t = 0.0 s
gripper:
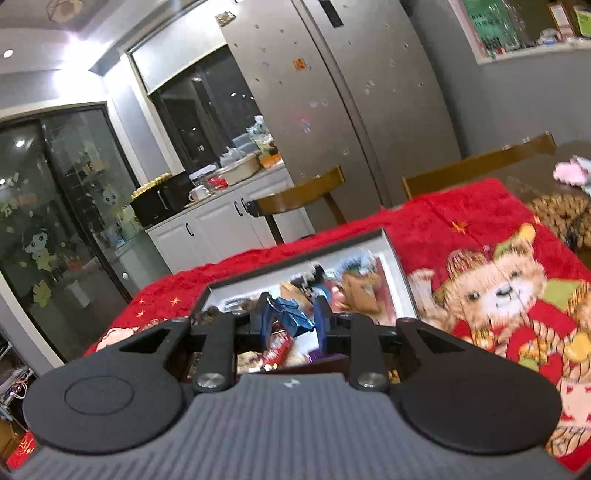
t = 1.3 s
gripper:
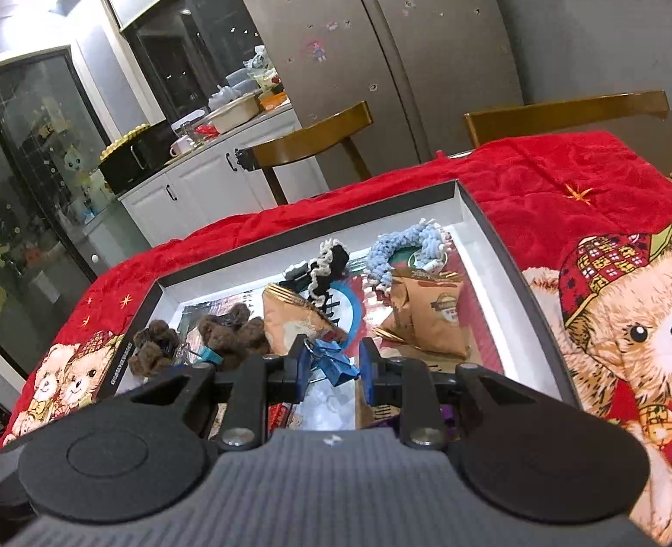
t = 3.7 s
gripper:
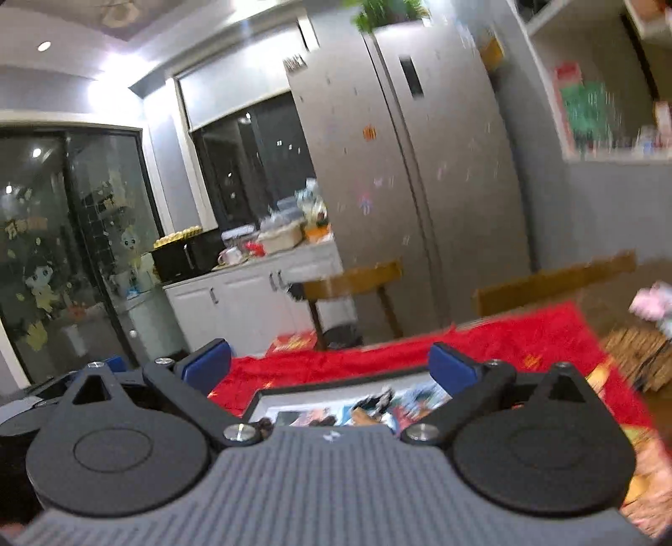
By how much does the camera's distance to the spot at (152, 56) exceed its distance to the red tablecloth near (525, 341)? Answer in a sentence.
Taking the red tablecloth near (525, 341) as the reference, the spot at (152, 56) is farther away by 1.30 metres.

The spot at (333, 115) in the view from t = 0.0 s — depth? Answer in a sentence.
From the look of it, the spot at (333, 115) in the view from t = 0.0 s is 1.26 metres from the camera.

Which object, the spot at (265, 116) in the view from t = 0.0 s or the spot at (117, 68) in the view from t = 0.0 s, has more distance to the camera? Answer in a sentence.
Comparing how far the spot at (265, 116) in the view from t = 0.0 s and the spot at (117, 68) in the view from t = 0.0 s are from the camera, the farther is the spot at (117, 68) in the view from t = 0.0 s.

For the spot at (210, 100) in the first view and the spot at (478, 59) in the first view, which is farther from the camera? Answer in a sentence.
In terms of distance to the camera, between the spot at (210, 100) in the first view and the spot at (478, 59) in the first view the larger belongs to the spot at (210, 100) in the first view.

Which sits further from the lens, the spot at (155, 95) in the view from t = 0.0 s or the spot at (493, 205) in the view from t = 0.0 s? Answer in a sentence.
Depth comparison of the spot at (493, 205) in the view from t = 0.0 s and the spot at (155, 95) in the view from t = 0.0 s: the farther is the spot at (155, 95) in the view from t = 0.0 s.

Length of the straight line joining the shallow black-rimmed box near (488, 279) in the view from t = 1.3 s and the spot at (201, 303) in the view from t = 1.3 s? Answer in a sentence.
Going straight from the shallow black-rimmed box near (488, 279) in the view from t = 1.3 s to the spot at (201, 303) in the view from t = 1.3 s covers 0.26 metres.

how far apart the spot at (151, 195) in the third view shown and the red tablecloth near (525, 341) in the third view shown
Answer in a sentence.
The Euclidean distance from the spot at (151, 195) in the third view shown to the red tablecloth near (525, 341) in the third view shown measures 2.68 metres.

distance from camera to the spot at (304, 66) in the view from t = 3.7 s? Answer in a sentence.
The depth at the spot at (304, 66) in the view from t = 3.7 s is 1.24 metres.

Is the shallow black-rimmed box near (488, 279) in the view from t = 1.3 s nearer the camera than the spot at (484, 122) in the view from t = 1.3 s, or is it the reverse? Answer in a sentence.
Of the shallow black-rimmed box near (488, 279) in the view from t = 1.3 s and the spot at (484, 122) in the view from t = 1.3 s, the shallower in depth is the shallow black-rimmed box near (488, 279) in the view from t = 1.3 s.

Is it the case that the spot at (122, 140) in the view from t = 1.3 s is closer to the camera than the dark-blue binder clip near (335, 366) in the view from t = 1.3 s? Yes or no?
no

